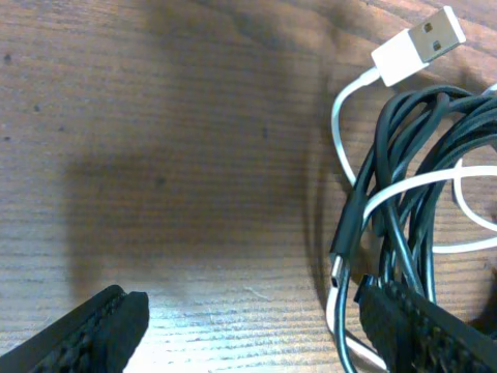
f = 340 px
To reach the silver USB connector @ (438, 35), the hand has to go right.
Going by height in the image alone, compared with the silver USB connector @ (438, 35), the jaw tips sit lower.
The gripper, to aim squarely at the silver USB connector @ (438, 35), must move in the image up.
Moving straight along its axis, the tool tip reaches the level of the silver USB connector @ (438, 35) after 4 cm.
